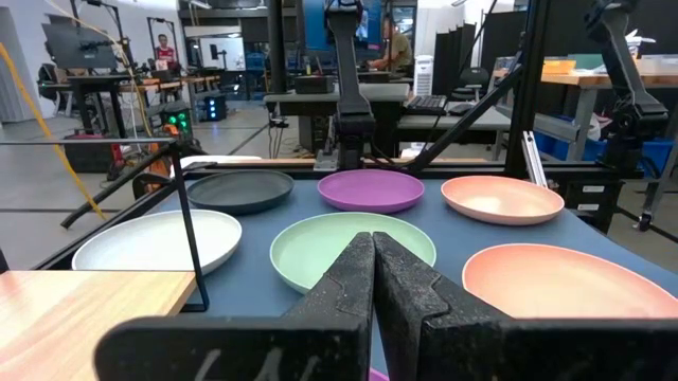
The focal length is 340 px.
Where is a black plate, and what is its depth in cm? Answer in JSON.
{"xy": [238, 192], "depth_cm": 64.7}
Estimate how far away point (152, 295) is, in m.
0.305
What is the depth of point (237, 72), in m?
4.943
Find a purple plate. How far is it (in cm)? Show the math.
Position in the image: (373, 191)
Edge pixels: (318, 187), (421, 194)
Span in the image = sqrt((421 - 318)^2 + (194 - 187)^2) = 103 px
Real span: about 19.0 cm
Depth = focal length * real span / span in the image = 340 * 19.0 / 103 = 62.7 cm
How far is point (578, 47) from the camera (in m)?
2.572
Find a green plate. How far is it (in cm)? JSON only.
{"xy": [307, 248], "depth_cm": 44.6}
